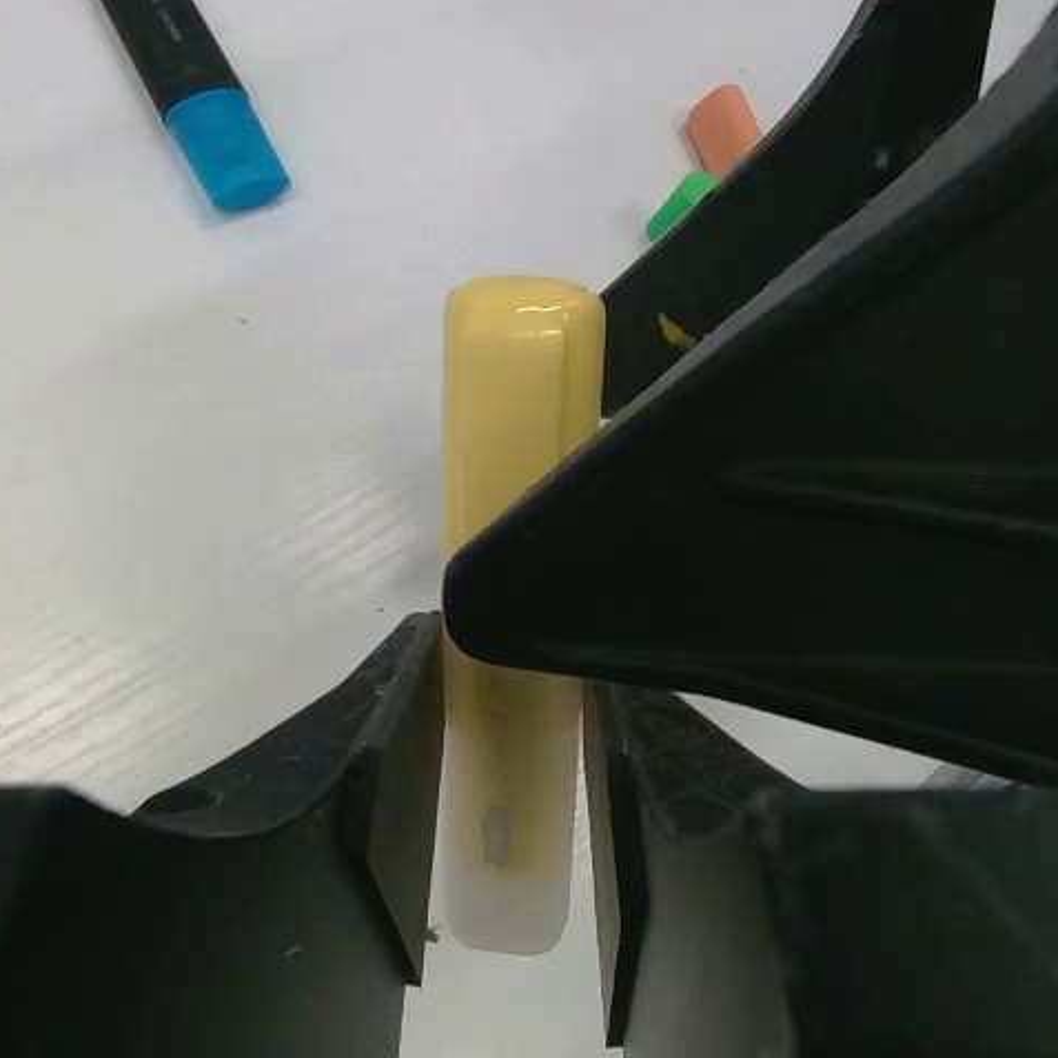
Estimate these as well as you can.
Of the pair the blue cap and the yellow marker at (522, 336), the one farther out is the blue cap.
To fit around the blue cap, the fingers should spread 2.4 cm.
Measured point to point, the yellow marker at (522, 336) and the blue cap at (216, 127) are 19.8 cm apart.
